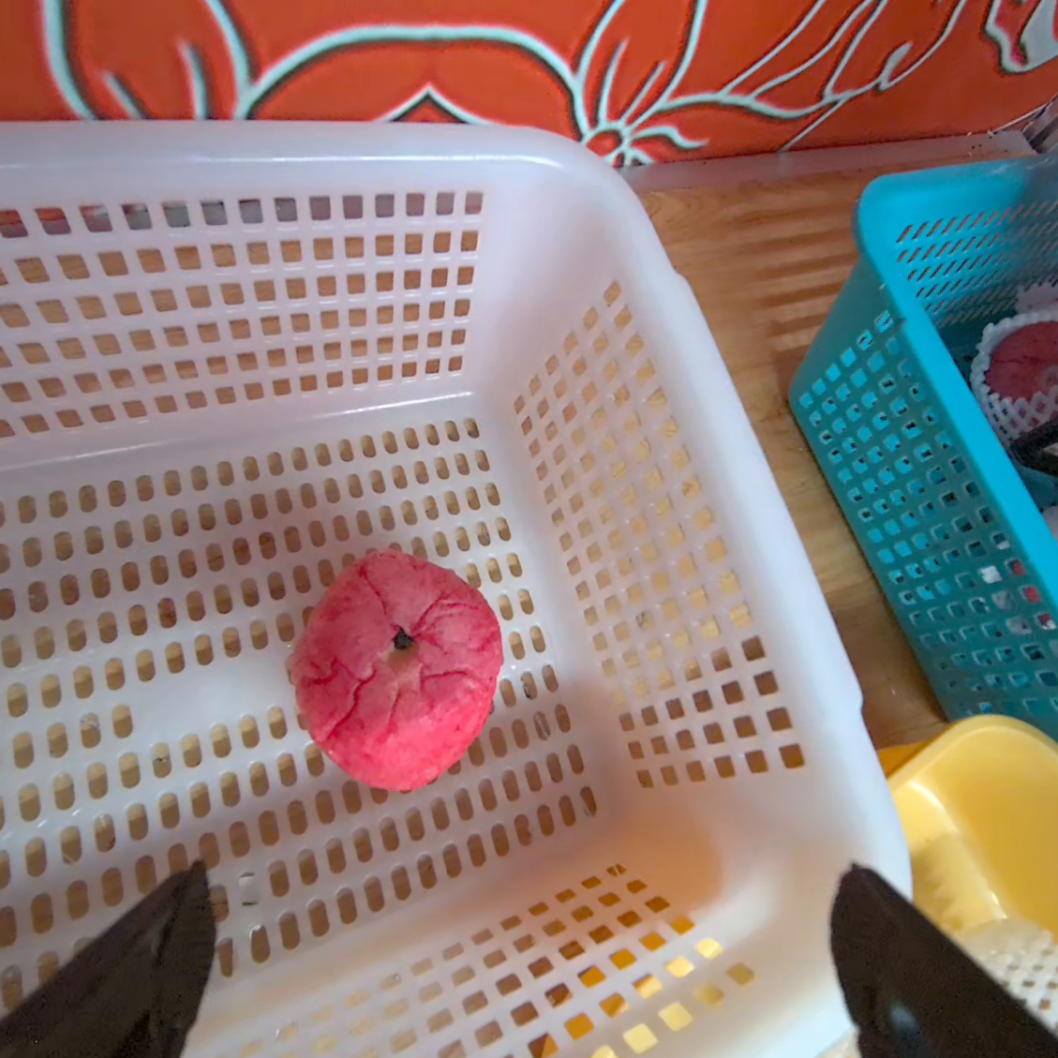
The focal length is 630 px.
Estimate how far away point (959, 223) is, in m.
0.31
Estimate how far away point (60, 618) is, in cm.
22.2
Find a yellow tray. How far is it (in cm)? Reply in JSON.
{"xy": [1021, 849], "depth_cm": 27.1}
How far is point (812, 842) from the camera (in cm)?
18.0
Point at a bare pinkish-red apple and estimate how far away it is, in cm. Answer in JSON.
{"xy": [396, 653], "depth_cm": 18.4}
